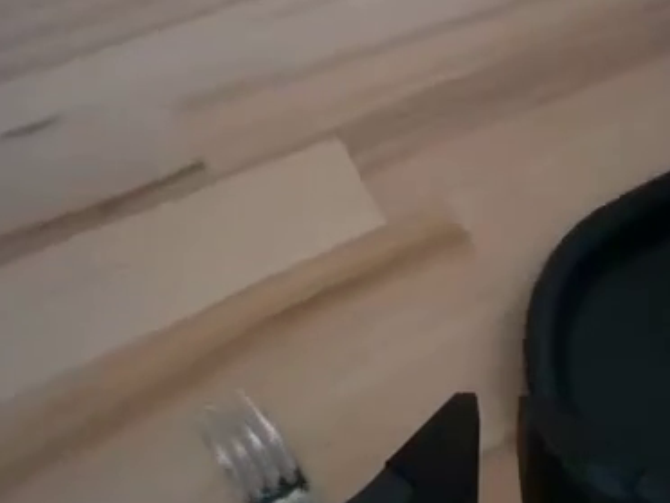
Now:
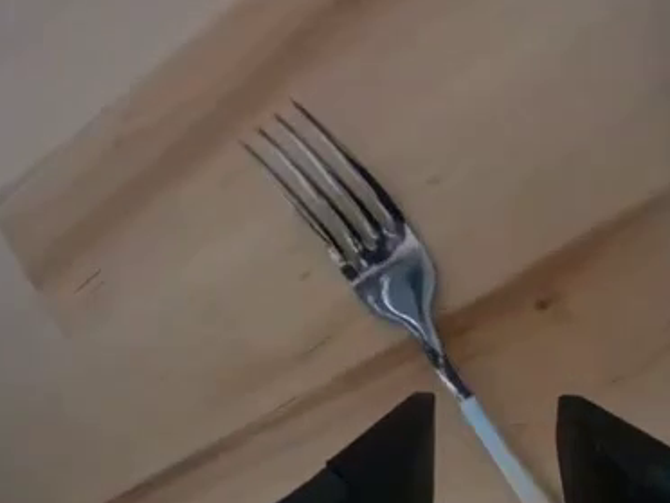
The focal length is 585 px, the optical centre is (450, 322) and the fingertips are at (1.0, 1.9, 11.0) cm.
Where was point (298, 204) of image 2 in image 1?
[224, 459]
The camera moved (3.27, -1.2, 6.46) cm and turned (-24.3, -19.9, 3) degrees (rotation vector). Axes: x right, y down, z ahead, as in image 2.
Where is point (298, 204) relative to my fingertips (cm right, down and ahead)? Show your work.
In image 1: (224, 459)
Lens distortion: small
Corrected for the turn = (224, 459) rotated by (24.3, 19.9, -3) degrees = (442, 210)
Disparity in x = 442 − 298 = 144 px
Pixels from centre = 442 − 450 = -8 px
Depth = (focal length × move right − pixels from centre × move ahead) / disparity = (585 × 3.27 − (-8) × 6.46) / 144 = (1912.95 − (-51.68)) / 144 = 1964.63 / 144 = 13.6 cm
Right of the camera = (x − centre x) × depth / focal length = (298 − 450) × 13.6 / 585 = -3.5 cm
Down from the camera = (y − centre y) × depth / focal length = (204 − 322) × 13.6 / 585 = -2.7 cm
Offset = (right, down, depth) − fingertips = (-3.5, -2.7, 13.6) − (1.0, 1.9, 11.0) = (-4.5, -4.6, 2.6) cm
Would closing now pinch that exact spot? no
